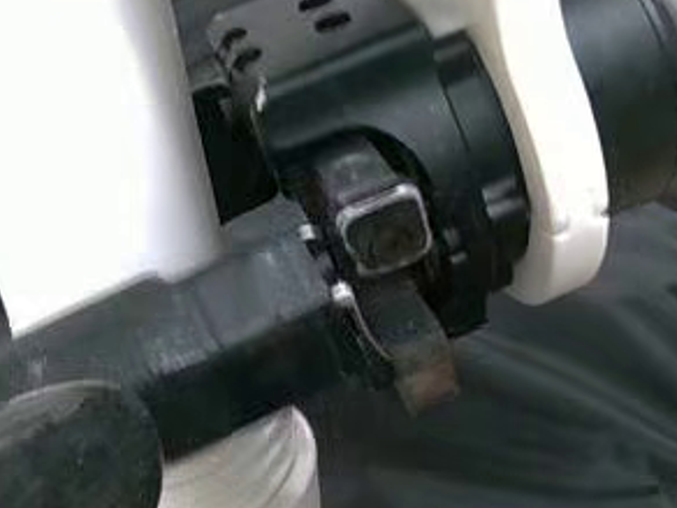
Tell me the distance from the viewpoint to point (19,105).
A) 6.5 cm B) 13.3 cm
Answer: B
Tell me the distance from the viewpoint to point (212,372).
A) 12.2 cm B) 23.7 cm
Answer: A
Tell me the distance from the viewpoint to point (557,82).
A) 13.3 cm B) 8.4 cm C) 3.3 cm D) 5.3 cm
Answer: A
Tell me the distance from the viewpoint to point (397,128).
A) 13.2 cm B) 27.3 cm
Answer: A
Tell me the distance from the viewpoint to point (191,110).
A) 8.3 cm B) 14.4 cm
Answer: B
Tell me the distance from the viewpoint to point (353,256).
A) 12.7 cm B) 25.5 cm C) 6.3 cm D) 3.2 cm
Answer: A
